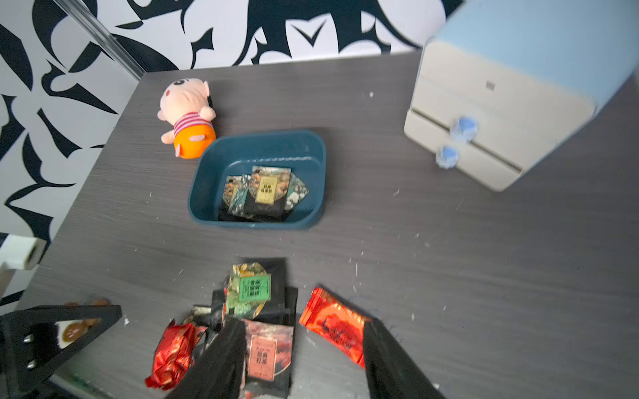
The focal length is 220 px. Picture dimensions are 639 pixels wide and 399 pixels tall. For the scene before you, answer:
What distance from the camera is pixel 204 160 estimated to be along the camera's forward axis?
42.5cm

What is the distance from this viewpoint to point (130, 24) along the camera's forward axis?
24.02 inches

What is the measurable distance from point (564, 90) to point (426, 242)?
0.684 ft

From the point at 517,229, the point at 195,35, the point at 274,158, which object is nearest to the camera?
the point at 517,229

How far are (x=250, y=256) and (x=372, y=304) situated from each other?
0.218m

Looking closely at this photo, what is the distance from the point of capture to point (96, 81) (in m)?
0.642

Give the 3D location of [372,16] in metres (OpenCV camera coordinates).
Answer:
(0.127, -0.354, 0.461)

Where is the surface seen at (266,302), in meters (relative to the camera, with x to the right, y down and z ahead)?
(-0.066, 0.142, 0.336)

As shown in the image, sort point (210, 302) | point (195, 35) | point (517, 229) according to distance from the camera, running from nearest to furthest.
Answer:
point (517, 229), point (210, 302), point (195, 35)

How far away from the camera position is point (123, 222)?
516 mm

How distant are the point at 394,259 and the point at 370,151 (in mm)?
184

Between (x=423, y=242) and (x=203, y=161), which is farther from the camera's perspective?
(x=203, y=161)

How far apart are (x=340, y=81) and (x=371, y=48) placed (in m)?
0.107

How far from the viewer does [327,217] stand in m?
0.388

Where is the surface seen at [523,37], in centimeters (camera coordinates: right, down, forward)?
(21.1, -15.0, 22.1)

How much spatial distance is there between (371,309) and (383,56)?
47.5 centimetres

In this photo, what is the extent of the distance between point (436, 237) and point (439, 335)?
0.397ft

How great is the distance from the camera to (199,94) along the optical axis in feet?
1.623

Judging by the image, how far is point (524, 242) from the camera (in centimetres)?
30.0

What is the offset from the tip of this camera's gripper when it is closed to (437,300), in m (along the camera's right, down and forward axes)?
(0.171, 0.077, 0.209)

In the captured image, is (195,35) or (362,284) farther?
(195,35)

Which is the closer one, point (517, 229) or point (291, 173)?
point (517, 229)

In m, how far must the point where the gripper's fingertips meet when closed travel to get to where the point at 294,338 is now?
0.280

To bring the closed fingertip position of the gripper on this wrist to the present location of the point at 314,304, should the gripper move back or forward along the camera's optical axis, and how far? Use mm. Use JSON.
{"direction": "forward", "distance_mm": 238}

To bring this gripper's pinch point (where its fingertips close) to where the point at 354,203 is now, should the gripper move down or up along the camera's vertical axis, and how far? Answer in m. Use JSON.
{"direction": "up", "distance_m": 0.045}

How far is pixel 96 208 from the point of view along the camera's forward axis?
1.834ft

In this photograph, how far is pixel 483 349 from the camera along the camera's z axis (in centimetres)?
27.4
